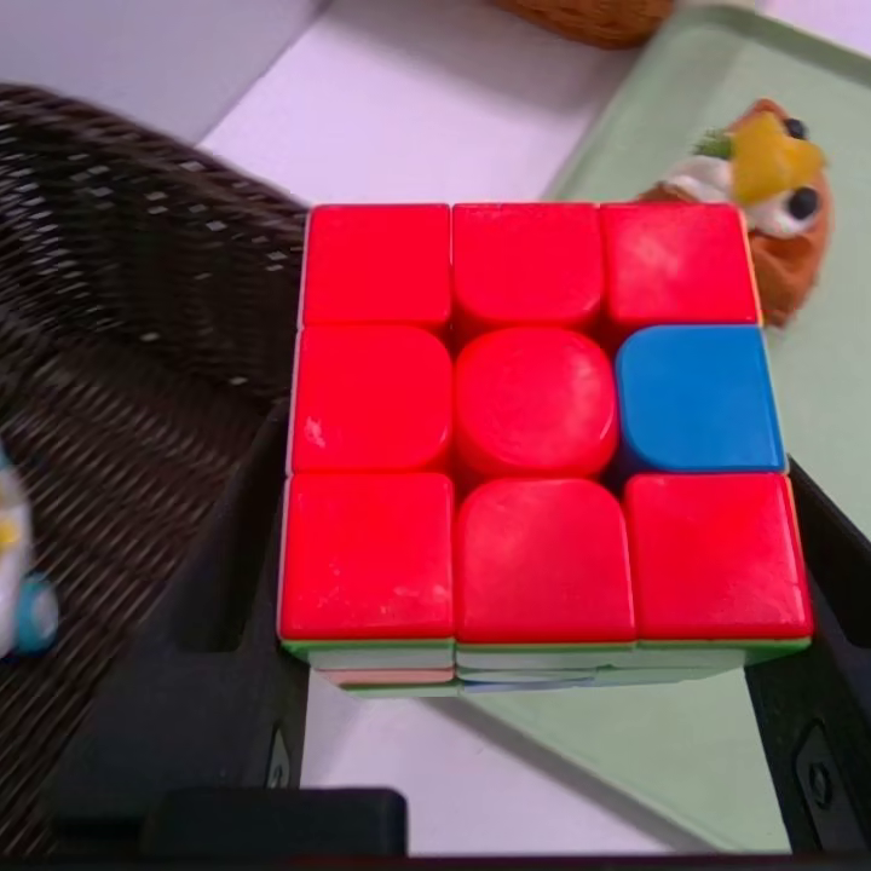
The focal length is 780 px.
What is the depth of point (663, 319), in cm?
9.8
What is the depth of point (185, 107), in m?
0.364
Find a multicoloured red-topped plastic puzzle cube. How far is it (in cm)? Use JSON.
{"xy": [544, 542], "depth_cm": 8.6}
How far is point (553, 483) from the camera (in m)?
0.089
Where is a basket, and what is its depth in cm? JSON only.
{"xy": [28, 264], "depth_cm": 29.1}
